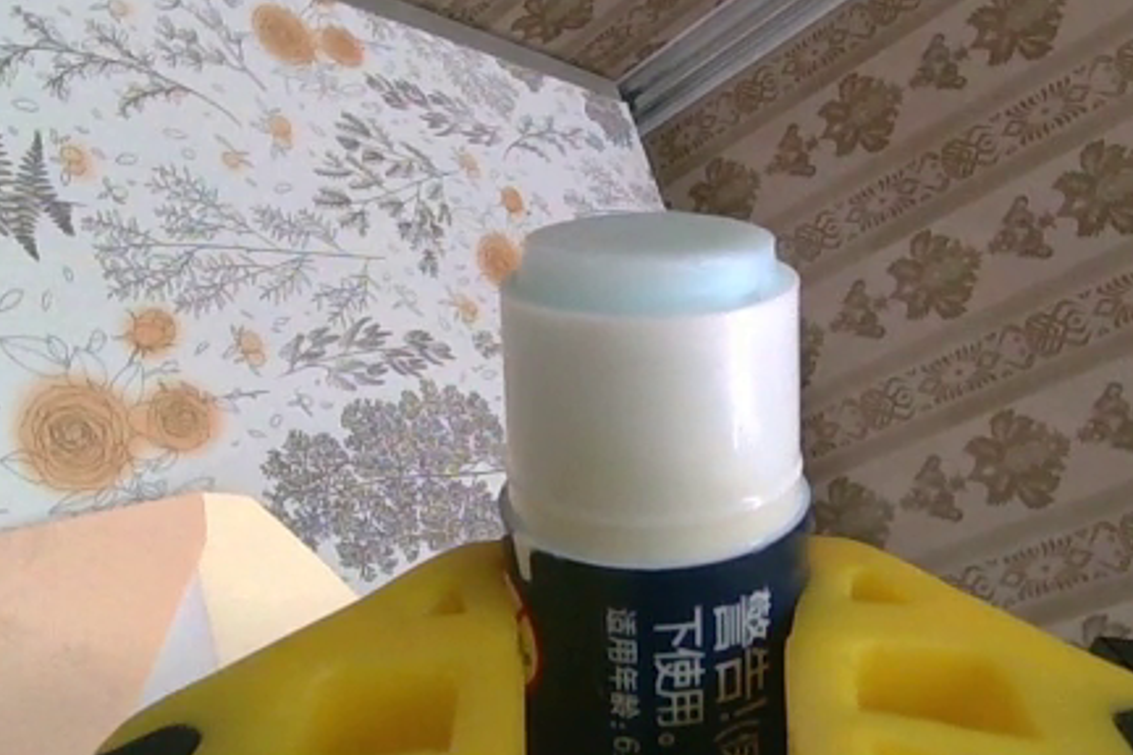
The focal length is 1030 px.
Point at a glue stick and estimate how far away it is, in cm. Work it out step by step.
Location: (654, 384)
Edge pixels: (507, 537), (804, 533)
Size in the image = sqrt((804 - 507)^2 + (537 - 533)^2) = 297 px
Physical size: about 2.3 cm
Depth = focal length * physical size / size in the image = 1030 * 2.3 / 297 = 8.0 cm
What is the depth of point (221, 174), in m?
0.491
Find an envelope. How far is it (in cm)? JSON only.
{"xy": [30, 635], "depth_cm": 33.3}
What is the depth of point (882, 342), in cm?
76.7
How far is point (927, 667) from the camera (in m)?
0.071
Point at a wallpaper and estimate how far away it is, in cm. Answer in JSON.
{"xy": [158, 221], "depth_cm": 45.1}
